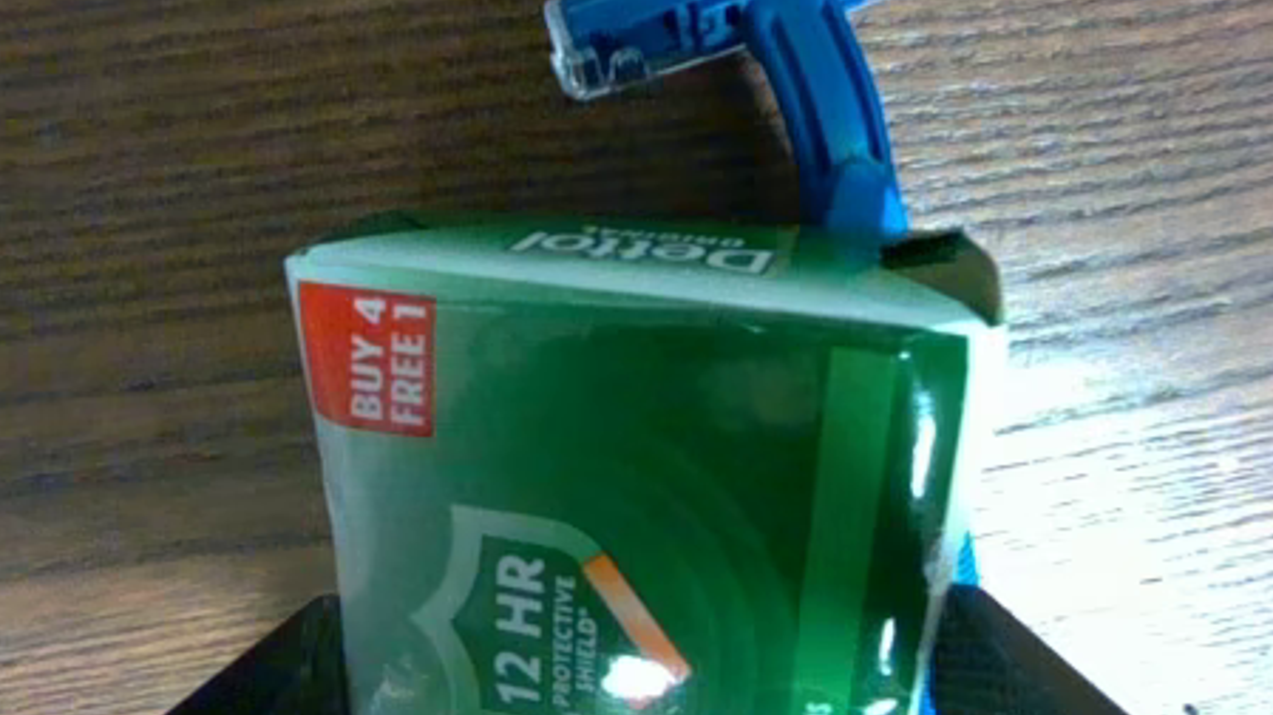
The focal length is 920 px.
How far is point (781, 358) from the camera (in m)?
0.066
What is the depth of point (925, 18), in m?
0.100
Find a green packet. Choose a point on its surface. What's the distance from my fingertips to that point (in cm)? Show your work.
Where the fingertips would meet: at (607, 646), depth ≈ 9.5 cm
Green packet: at (653, 427), depth ≈ 6.9 cm
Ahead = object depth - fingertip depth = 6.9 - 9.5 = -2.6 cm
Right of the fingertips ≈ 0.3 cm
Down from the fingertips ≈ -2.6 cm
Total distance = √(ahead² + right² + down²) = √((-2.6)² + 0.3² + (-2.6)²) = 3.7 cm
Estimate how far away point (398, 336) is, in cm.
7.0
